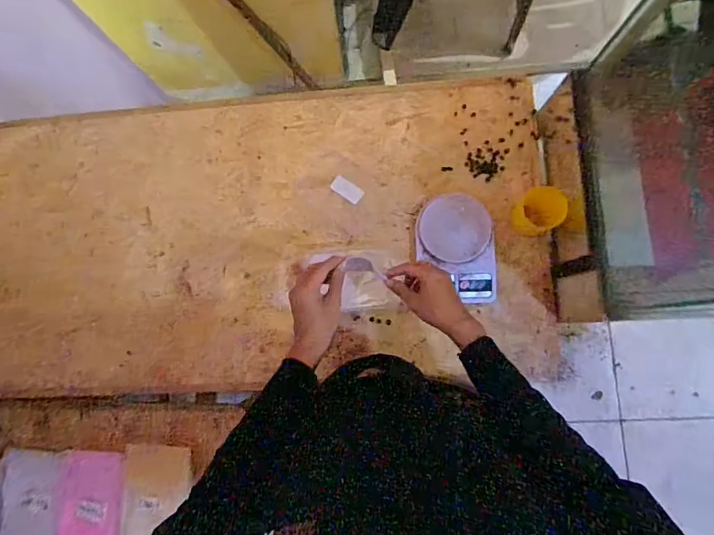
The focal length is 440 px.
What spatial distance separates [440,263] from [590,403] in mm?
1024

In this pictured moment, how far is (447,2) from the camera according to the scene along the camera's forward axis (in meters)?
1.69

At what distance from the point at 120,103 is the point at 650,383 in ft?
6.10

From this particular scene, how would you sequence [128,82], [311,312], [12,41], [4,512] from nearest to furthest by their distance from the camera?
1. [311,312]
2. [4,512]
3. [12,41]
4. [128,82]

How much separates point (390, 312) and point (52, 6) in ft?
3.64

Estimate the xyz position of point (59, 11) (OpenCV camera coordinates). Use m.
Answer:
(-0.744, -0.639, 1.065)

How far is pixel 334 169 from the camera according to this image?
853 millimetres

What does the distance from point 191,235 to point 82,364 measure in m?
0.33

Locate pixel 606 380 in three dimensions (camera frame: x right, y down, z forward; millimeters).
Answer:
(807, 369, 1472)

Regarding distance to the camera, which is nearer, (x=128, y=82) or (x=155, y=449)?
(x=155, y=449)

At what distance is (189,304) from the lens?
2.793 ft

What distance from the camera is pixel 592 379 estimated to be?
4.873 ft

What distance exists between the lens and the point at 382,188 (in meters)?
0.85

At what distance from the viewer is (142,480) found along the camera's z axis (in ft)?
2.60

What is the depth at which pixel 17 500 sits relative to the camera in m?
0.77

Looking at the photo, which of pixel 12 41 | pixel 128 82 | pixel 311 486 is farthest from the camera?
pixel 128 82

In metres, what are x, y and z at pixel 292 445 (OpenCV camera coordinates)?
(-0.079, 0.216, 0.529)

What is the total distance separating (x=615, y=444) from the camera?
1505mm

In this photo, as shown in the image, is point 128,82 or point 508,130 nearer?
point 508,130

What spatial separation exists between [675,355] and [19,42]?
80.84 inches

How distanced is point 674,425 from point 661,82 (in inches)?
54.90

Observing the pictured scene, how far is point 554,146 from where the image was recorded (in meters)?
0.84
